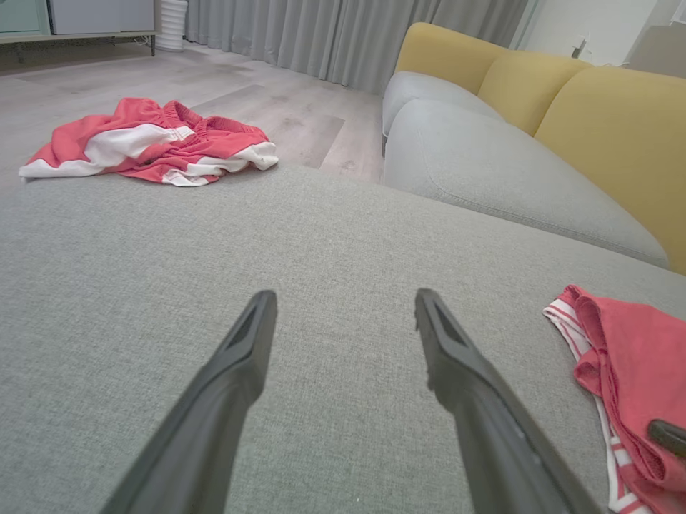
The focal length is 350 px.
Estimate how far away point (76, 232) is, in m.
0.26
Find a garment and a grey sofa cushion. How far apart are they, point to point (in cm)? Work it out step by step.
Garment: at (154, 143), depth ≈ 35.5 cm
Grey sofa cushion: at (466, 161), depth ≈ 75.9 cm
Difference in the image plane ≈ 47.8 cm
Depth difference = 75.9 - 35.5 = 40.4 cm
Total distance = √(difference in the image plane² + depth difference²) = √(47.8² + 40.4²) = 62.6 cm
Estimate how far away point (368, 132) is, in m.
2.18
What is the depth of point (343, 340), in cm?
23.0
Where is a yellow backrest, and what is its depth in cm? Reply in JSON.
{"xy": [684, 145], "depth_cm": 77.5}
